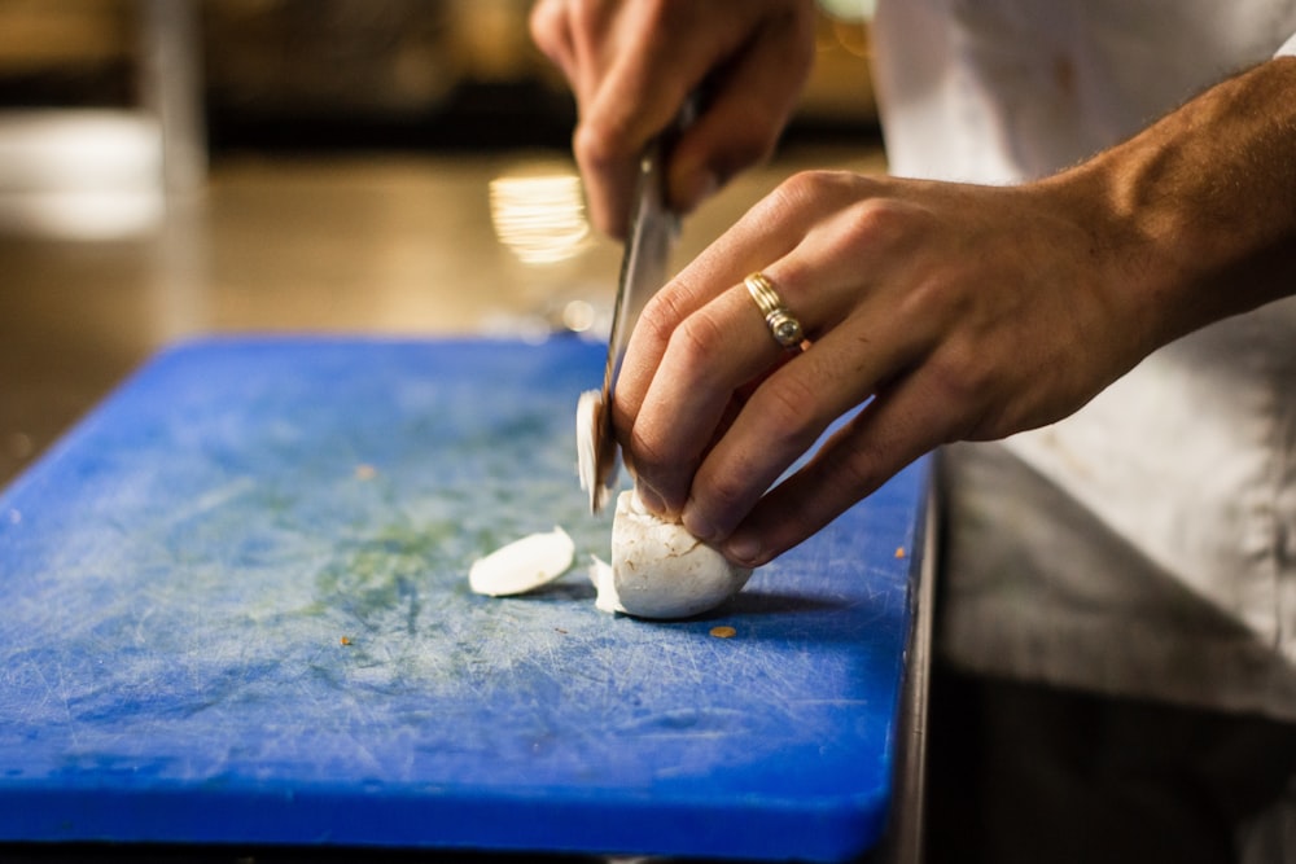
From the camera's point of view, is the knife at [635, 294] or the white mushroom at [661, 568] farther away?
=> the knife
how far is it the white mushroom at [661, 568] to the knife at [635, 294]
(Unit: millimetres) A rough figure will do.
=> about 171 millimeters
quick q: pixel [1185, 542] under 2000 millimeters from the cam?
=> yes
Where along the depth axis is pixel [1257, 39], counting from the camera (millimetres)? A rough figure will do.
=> about 715 millimeters
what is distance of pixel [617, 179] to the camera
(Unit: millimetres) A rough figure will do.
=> about 839 millimeters
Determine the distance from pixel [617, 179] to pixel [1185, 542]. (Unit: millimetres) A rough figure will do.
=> about 254 millimeters
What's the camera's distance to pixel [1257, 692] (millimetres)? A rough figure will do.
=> about 758 millimeters
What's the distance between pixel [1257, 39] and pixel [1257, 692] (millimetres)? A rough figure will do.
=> about 225 millimeters
